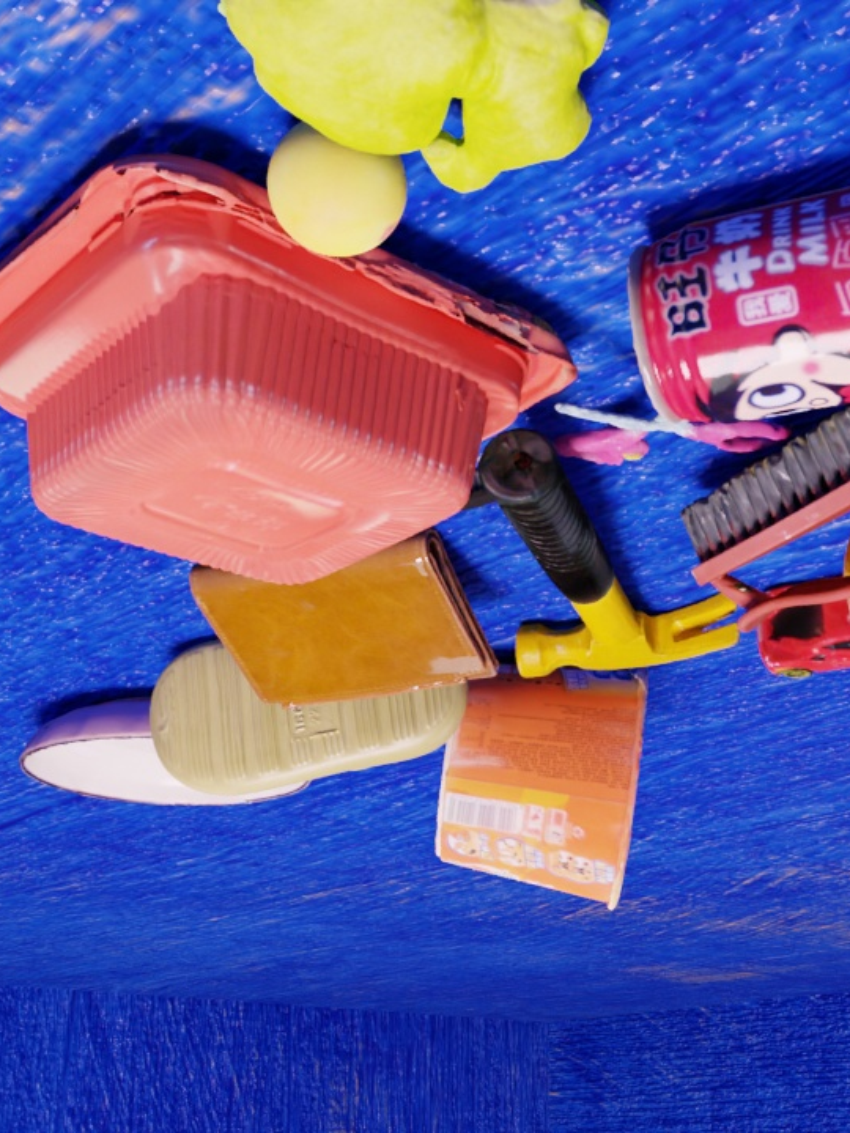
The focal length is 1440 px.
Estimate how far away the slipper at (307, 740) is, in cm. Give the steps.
Edge pixels: (151, 694), (445, 742)
True size parallel to the image plane ≈ 17.4 cm
Apparent size = √((445 − 151)² + (742 − 694)²) = 298 px
Depth = focal length × true size ÷ apparent size = 1440 × 17.4 ÷ 298 = 84.1 cm
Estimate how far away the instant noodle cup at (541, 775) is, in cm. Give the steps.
Edge pixels: (578, 671), (578, 896)
True size parallel to the image plane ≈ 13.7 cm
Apparent size = 896 − 671 = 225 px
Depth = focal length × true size ÷ apparent size = 1440 × 13.7 ÷ 225 = 87.7 cm
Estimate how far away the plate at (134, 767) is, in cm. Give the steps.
Edge pixels: (29, 743), (305, 785)
True size parallel to the image plane ≈ 19.1 cm
Apparent size = √((305 − 29)² + (785 − 743)²) = 279 px
Depth = focal length × true size ÷ apparent size = 1440 × 19.1 ÷ 279 = 98.6 cm
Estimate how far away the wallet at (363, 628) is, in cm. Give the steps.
Edge pixels: (221, 644), (469, 605)
True size parallel to the image plane ≈ 12.9 cm
Apparent size = √((469 − 221)² + (644 − 605)²) = 251 px
Depth = focal length × true size ÷ apparent size = 1440 × 12.9 ÷ 251 = 74.0 cm
